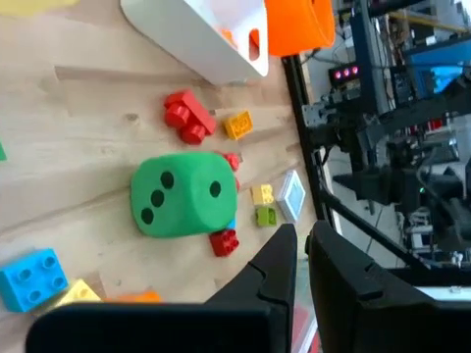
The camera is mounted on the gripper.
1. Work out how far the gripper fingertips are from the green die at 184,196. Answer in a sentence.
The gap between the jaw tips and the green die at 184,196 is about 19.4 centimetres.
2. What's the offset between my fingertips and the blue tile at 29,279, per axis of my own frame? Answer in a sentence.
To land the fingertips on the blue tile at 29,279, translate the gripper 17.4 centimetres to the left, 8.1 centimetres down and 7.9 centimetres forward.
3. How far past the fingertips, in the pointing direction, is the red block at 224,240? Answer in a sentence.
In the gripper's forward direction, the gap from the tips to the red block at 224,240 measures 26.4 centimetres.
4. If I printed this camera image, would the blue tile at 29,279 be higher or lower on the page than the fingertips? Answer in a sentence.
The blue tile at 29,279 is lower in the camera image.
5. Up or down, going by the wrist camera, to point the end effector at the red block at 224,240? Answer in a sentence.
In the camera picture, the vertical way to aim at the red block at 224,240 is down.
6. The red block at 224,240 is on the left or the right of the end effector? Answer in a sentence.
The lateral correction needed for the red block at 224,240 is to the left.
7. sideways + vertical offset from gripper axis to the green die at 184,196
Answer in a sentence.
The alignment correction needed for the green die at 184,196 in the tool frame is 8.8 centimetres to the left and 5.6 centimetres down.
